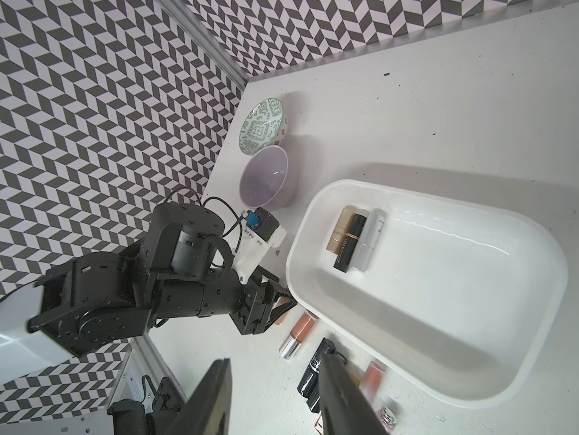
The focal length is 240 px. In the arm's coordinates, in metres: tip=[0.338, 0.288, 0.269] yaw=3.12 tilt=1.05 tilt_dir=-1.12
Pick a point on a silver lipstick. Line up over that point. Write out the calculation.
Silver lipstick: pixel (370, 241)
Spot straight below the gripper: (399, 354)
Error right in the picture ≈ -0.008 m
Error up in the picture ≈ 0.126 m
Picture right, in the arm's axes = (cos(yaw), sin(yaw)) = (cos(3.12), sin(3.12)) = (-1.000, 0.022)
Picture up, in the arm's axes = (-sin(yaw), cos(yaw)) = (-0.022, -1.000)
Move = error right · picture right + error up · picture up = -0.008 · (-1.000, 0.022) + 0.126 · (-0.022, -1.000) = (0.005, -0.126) m
Goal = tip + move = (0.338, 0.288) + (0.005, -0.126) = (0.343, 0.162) m
Distance to move = √(0.005² + (-0.126)²) = 0.126 m
Lined up before moving (within 0.02 m)? 0.126 ≥ 0.02, so no
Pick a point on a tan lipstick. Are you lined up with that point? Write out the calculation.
Tan lipstick: pixel (339, 235)
Spot straight below the gripper: (399, 354)
Error right in the picture ≈ -0.045 m
Error up in the picture ≈ 0.141 m
Picture right, in the arm's axes = (cos(yaw), sin(yaw)) = (cos(3.12), sin(3.12)) = (-1.000, 0.022)
Picture up, in the arm's axes = (-sin(yaw), cos(yaw)) = (-0.022, -1.000)
Move = error right · picture right + error up · picture up = -0.045 · (-1.000, 0.022) + 0.141 · (-0.022, -1.000) = (0.042, -0.142) m
Goal = tip + move = (0.338, 0.288) + (0.042, -0.142) = (0.380, 0.146) m
Distance to move = √(0.042² + (-0.142)²) = 0.148 m
Lined up (within 0.02 m)? 0.148 ≥ 0.02, so no
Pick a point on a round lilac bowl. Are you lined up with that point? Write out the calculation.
Round lilac bowl: pixel (264, 180)
Spot straight below the gripper: (399, 354)
Error right in the picture ≈ -0.181 m
Error up in the picture ≈ 0.287 m
Picture right, in the arm's axes = (cos(yaw), sin(yaw)) = (cos(3.12), sin(3.12)) = (-1.000, 0.022)
Picture up, in the arm's axes = (-sin(yaw), cos(yaw)) = (-0.022, -1.000)
Move = error right · picture right + error up · picture up = -0.181 · (-1.000, 0.022) + 0.287 · (-0.022, -1.000) = (0.175, -0.291) m
Goal = tip + move = (0.338, 0.288) + (0.175, -0.291) = (0.513, -0.003) m
Distance to move = √(0.175² + (-0.291)²) = 0.340 m
Lined up (within 0.02 m)? 0.340 ≥ 0.02, so no
